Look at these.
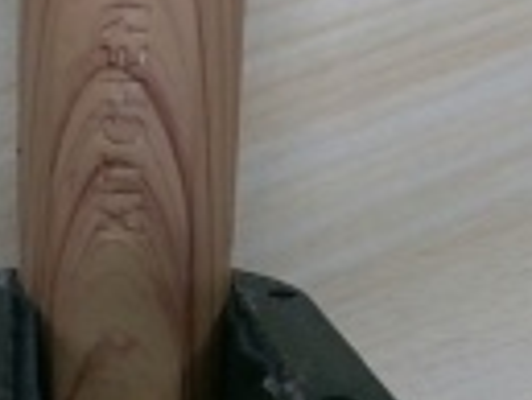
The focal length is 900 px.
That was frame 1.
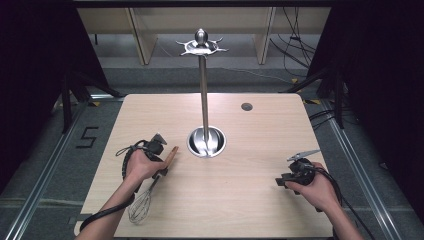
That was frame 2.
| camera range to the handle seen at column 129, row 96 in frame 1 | 9 centimetres. |
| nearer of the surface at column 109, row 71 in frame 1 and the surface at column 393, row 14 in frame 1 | The surface at column 109, row 71 in frame 1. |
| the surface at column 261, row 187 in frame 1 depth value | 13 centimetres. |
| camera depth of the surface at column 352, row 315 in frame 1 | 14 centimetres. |
